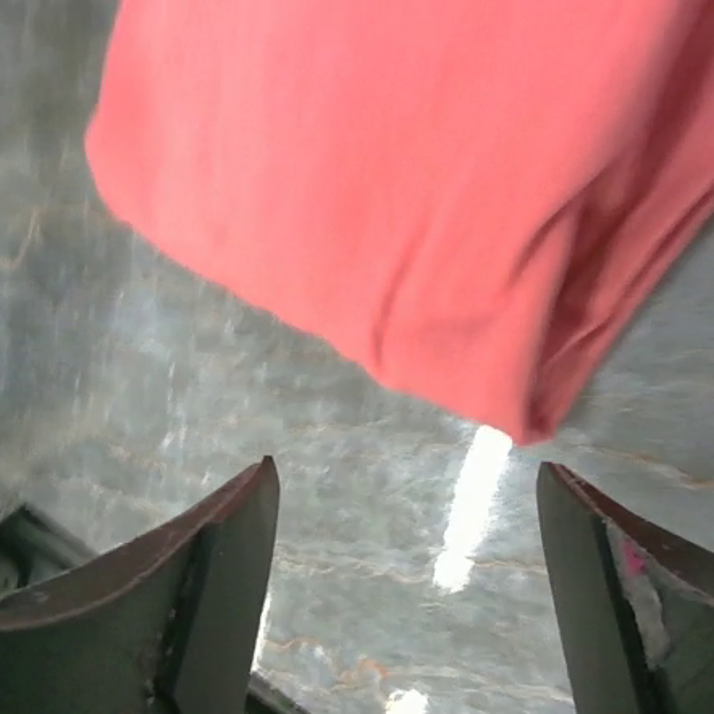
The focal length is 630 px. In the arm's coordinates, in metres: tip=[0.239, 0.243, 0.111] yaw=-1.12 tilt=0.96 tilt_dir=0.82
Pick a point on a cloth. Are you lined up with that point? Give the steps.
Cloth: pixel (456, 186)
Where the gripper would land, going straight down: (516, 449)
Gap right in the picture ~ -0.013 m
Gap up in the picture ~ 0.087 m
Picture right, in the arm's axes = (cos(yaw), sin(yaw)) = (cos(-1.12), sin(-1.12)) = (0.436, -0.900)
Picture up, in the arm's axes = (-sin(yaw), cos(yaw)) = (0.900, 0.436)
Move = gap right * picture right + gap up * picture up = -0.013 * (0.436, -0.900) + 0.087 * (0.900, 0.436) = (0.073, 0.050) m
New position = tip + move = (0.239, 0.243) + (0.073, 0.050) = (0.312, 0.293) m
Distance to move = sqrt(0.073**2 + 0.050**2) = 0.088 m
Lined up (within 0.02 m)? 0.088 >= 0.02, so no
